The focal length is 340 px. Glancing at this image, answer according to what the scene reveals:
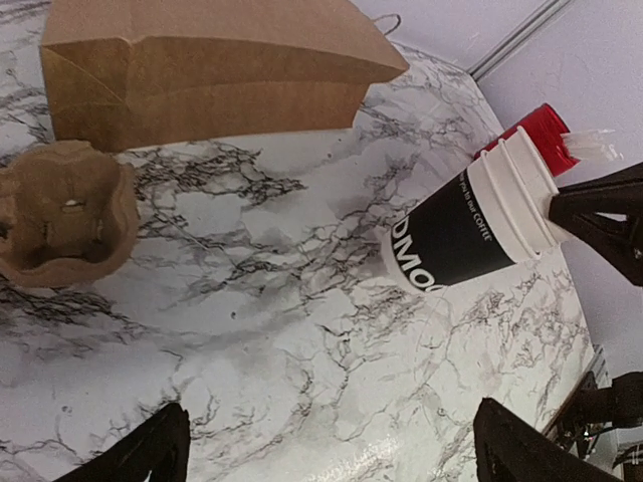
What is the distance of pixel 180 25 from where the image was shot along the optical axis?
17.5 centimetres

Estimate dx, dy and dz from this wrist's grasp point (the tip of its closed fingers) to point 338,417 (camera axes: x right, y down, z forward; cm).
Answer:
(0.7, 8.5, 15.9)

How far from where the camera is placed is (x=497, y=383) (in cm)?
35.5

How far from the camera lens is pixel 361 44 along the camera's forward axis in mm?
268

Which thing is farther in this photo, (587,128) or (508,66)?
(508,66)

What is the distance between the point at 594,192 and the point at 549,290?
43.4cm

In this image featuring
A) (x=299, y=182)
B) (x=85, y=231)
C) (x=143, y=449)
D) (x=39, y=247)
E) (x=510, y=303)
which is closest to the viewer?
(x=143, y=449)

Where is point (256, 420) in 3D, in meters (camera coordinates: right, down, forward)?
(-0.052, 0.126, 0.223)

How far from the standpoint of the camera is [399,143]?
428 millimetres

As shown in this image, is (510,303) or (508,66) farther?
(508,66)

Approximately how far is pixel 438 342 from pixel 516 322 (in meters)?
0.171

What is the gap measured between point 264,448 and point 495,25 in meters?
0.866

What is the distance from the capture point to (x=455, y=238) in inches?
8.87

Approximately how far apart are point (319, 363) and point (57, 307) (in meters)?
0.206

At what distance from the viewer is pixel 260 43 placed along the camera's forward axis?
8.07 inches

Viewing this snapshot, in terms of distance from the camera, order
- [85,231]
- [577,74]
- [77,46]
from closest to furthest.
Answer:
[77,46] → [85,231] → [577,74]

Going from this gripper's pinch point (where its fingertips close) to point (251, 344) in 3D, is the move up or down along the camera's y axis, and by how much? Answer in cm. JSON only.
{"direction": "down", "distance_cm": 2.0}

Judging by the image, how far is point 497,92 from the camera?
2.376 feet

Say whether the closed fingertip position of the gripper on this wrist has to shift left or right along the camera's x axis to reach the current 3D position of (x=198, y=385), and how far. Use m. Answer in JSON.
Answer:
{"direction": "left", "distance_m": 0.092}

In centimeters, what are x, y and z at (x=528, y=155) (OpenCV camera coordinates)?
(12.3, -5.6, 17.8)

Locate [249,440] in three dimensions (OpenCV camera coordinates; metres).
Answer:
(-0.057, 0.140, 0.215)

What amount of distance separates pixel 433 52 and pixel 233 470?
2.662 ft

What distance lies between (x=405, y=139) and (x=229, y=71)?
0.280 meters

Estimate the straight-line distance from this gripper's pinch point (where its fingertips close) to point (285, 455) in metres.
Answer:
0.168

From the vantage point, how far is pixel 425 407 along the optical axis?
295 mm

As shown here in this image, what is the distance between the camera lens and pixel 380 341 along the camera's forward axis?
29.9cm

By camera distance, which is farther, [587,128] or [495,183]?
[587,128]
